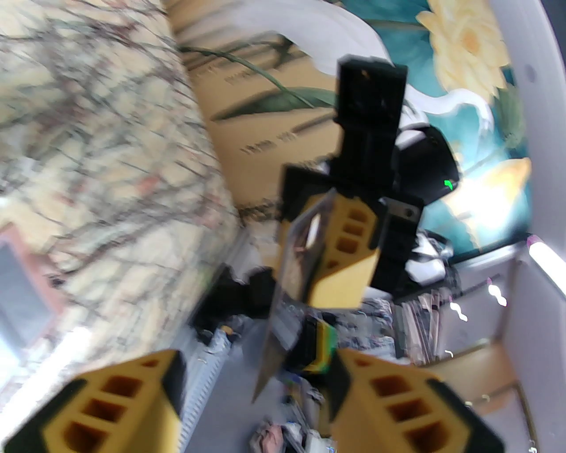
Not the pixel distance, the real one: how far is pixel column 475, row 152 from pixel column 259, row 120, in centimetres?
~61.1 cm
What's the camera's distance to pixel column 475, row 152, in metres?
0.625 m or so.
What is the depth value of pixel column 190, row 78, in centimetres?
The depth is 71.0 cm.
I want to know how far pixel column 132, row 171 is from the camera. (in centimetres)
Looks like 41.2 cm.
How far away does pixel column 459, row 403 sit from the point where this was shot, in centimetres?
I'd estimate 4.5 cm.
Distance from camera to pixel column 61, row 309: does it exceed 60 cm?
No
